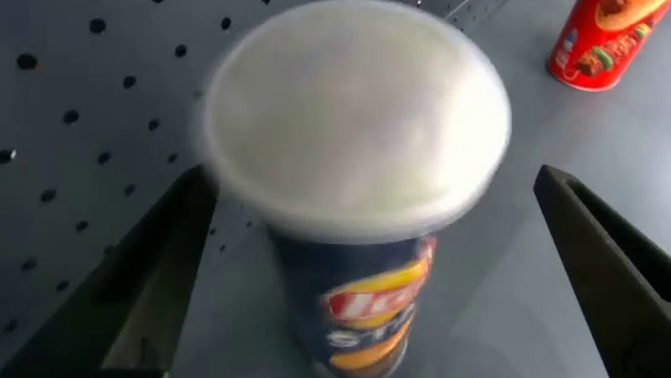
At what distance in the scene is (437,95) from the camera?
9.1 centimetres

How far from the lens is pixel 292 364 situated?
0.818 feet

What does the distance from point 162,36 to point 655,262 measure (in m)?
0.198

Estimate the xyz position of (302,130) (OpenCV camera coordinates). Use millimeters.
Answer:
(-7, -12, 86)

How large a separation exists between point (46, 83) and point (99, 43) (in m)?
0.025

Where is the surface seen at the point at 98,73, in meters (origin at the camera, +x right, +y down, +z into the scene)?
(-0.100, -0.049, 0.174)

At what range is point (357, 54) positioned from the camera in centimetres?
9.9

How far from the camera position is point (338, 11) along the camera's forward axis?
0.107 meters

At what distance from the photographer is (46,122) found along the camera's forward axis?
169mm

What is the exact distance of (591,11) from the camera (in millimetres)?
324

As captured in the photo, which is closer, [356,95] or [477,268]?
[356,95]

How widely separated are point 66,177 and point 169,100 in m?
0.058

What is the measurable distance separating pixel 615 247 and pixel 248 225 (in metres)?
0.245

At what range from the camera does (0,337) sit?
205mm

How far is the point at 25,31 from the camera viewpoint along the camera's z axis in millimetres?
148

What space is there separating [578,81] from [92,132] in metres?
0.388

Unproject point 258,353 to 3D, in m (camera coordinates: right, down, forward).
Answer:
(-0.048, 0.103, 0.254)

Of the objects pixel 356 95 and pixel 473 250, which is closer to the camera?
pixel 356 95

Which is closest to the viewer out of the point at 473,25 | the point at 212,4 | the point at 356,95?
the point at 356,95

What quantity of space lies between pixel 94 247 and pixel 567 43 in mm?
395

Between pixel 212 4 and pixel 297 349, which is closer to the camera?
pixel 212 4

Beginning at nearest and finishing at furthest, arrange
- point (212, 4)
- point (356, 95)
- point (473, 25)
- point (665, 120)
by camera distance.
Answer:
point (356, 95) → point (212, 4) → point (665, 120) → point (473, 25)

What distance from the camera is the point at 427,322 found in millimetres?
257
